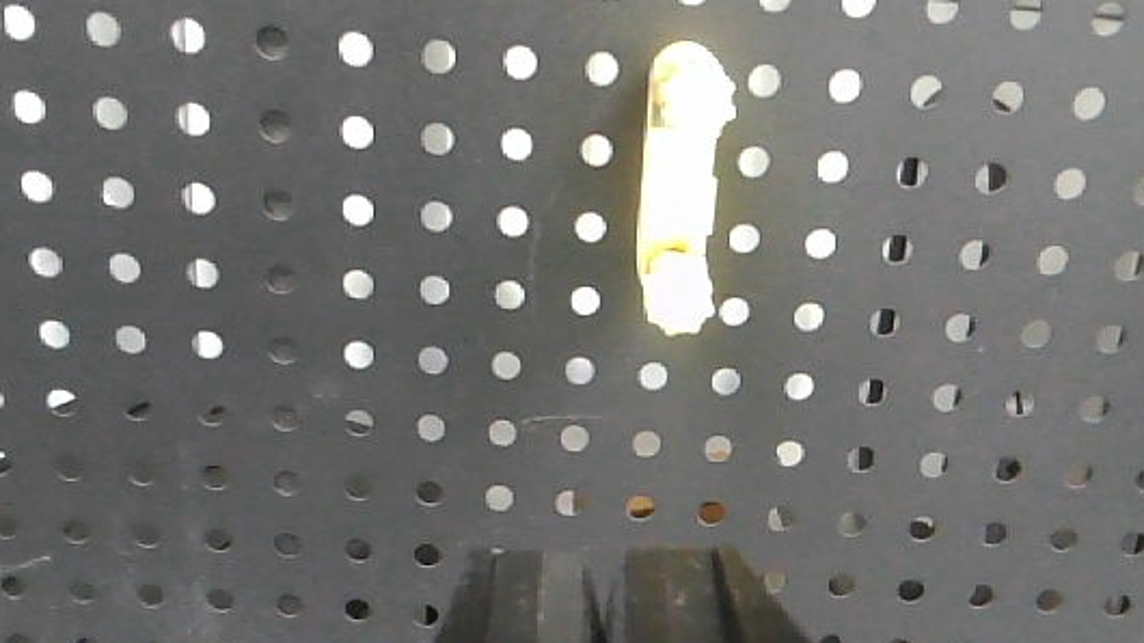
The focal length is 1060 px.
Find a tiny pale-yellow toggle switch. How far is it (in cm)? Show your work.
Location: (691, 106)
Edges: (670, 335), (697, 43)
Size in pixels = sqrt((697 - 670)^2 + (335 - 43)^2) = 293 px
Real size: about 5.8 cm
Distance from the camera = focal length * real size / size in pixels = 1060 * 5.8 / 293 = 21.0 cm
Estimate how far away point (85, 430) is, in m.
0.24
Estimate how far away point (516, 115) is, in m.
0.22
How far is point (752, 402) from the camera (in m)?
0.24
